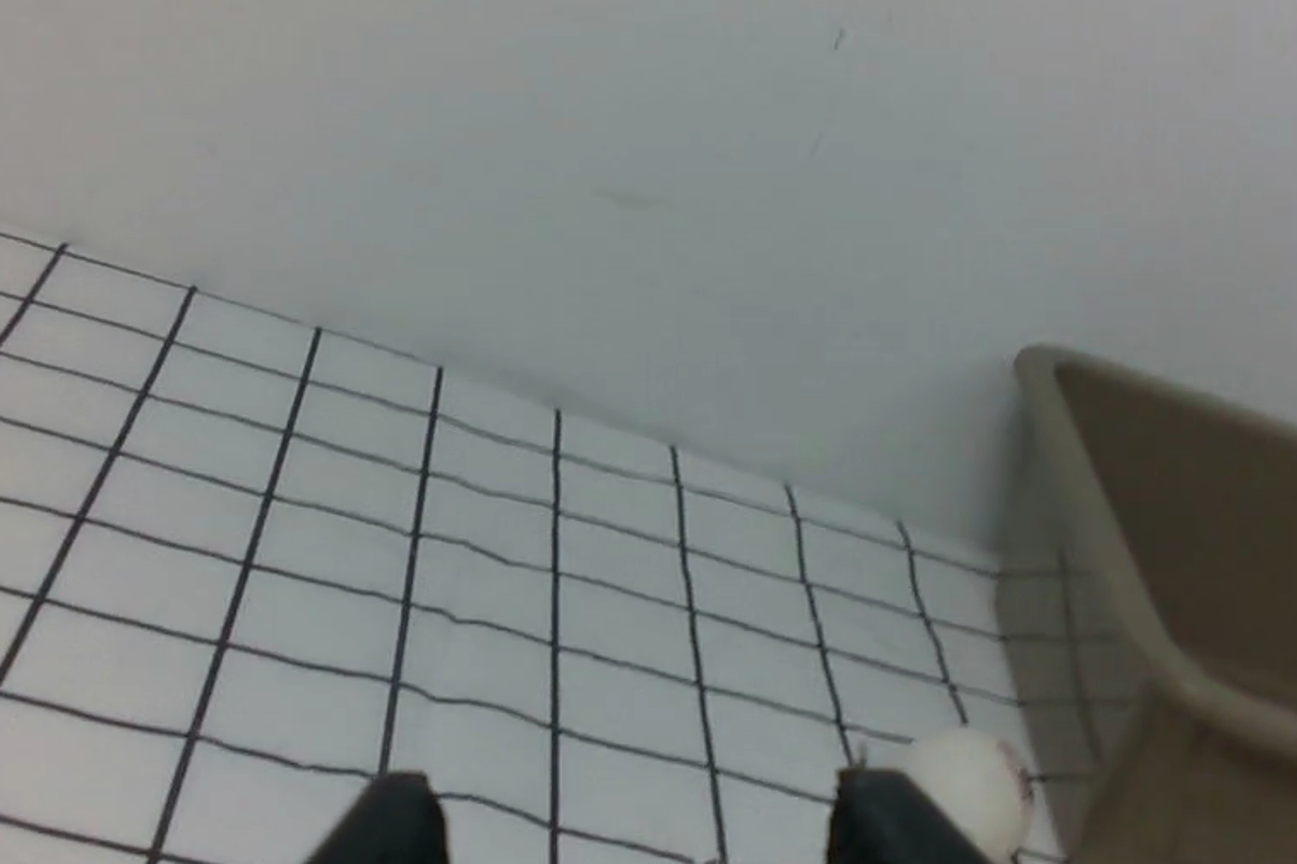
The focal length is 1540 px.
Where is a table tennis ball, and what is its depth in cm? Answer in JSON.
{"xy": [968, 772], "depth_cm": 43.4}
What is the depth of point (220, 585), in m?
0.439
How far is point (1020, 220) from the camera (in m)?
0.568
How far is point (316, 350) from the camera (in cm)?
57.3
